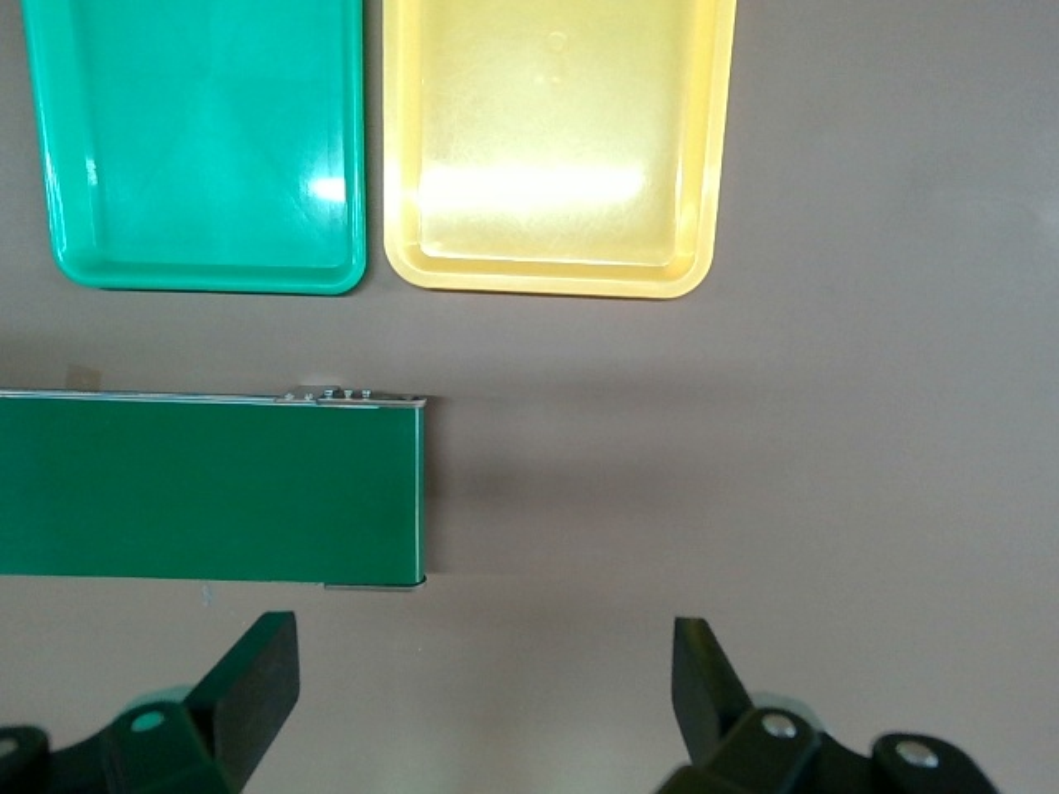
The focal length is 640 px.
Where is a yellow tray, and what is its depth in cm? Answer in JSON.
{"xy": [556, 124], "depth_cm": 52.1}
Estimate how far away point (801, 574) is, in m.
0.60
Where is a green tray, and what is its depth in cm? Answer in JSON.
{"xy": [201, 123], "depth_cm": 51.7}
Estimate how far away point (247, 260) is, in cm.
53.9
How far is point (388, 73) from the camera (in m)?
0.49
